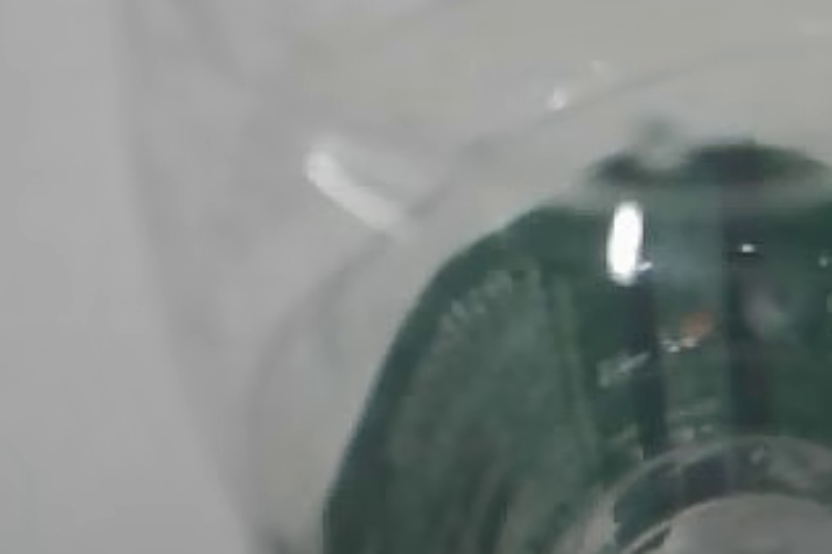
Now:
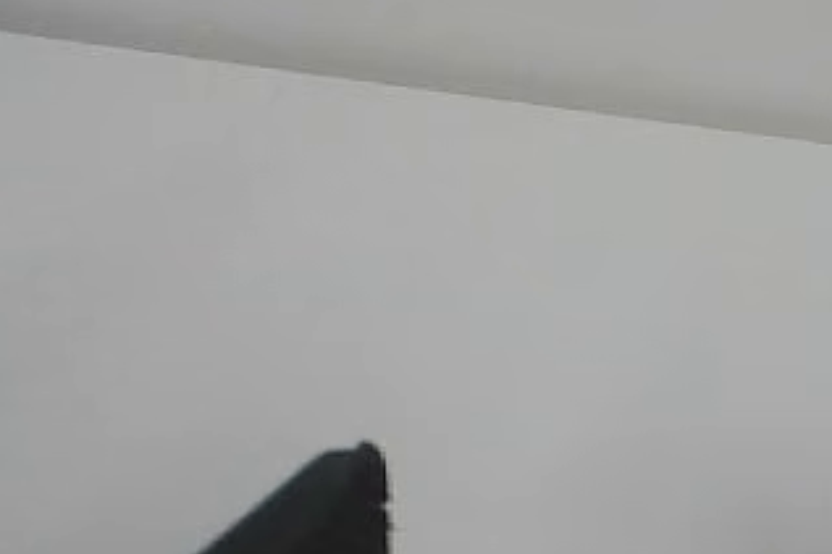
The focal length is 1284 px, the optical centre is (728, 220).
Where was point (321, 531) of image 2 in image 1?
on the gripper
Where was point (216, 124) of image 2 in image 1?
out of view
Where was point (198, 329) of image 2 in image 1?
out of view
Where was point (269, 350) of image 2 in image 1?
out of view
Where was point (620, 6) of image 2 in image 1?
out of view
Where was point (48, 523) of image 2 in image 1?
out of view
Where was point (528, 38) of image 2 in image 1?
out of view
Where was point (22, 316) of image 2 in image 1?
out of view
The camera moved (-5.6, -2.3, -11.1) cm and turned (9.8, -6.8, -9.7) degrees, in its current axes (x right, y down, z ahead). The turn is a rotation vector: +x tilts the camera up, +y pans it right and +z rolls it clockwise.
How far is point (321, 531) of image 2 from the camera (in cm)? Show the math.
Match in image 1: it moves with the camera, so can't triangulate
Estimated depth: about 10.0 cm
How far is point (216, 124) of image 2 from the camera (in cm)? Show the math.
Match in image 1: out of view, so can't triangulate
Estimated depth: about 54.4 cm
